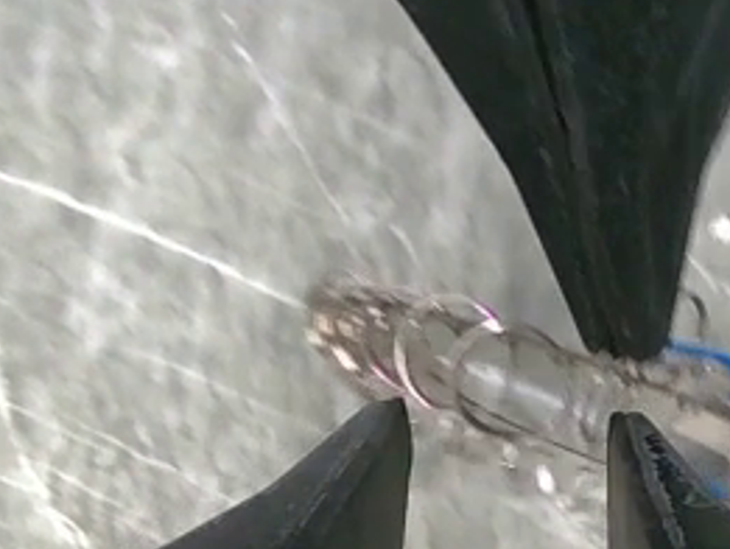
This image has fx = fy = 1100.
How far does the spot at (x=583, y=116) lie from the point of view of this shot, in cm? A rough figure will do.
13 cm from the camera.
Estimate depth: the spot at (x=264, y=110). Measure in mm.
That's 442 mm.
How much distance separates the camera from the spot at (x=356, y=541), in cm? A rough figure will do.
I'd say 11 cm.
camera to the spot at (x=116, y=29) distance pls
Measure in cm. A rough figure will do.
48 cm, roughly.
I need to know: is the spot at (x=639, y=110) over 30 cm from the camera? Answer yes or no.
no
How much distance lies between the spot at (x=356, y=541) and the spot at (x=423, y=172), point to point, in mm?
Estimated: 307 mm.
